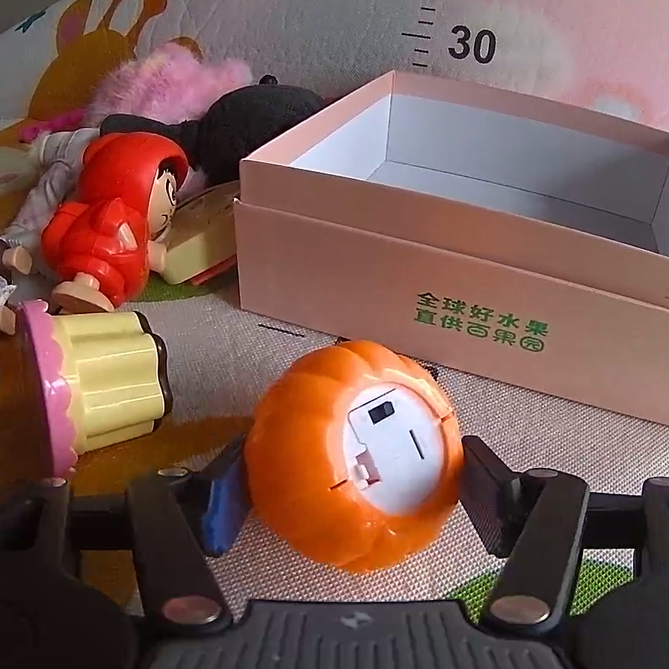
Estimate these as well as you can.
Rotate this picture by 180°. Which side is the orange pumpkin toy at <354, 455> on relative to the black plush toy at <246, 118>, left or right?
Left.
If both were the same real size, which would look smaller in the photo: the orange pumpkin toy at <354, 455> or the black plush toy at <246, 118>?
The black plush toy.
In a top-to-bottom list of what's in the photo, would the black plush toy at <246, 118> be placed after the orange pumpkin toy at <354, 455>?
No.
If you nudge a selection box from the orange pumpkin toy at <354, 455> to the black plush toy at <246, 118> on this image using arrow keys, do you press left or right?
Left.
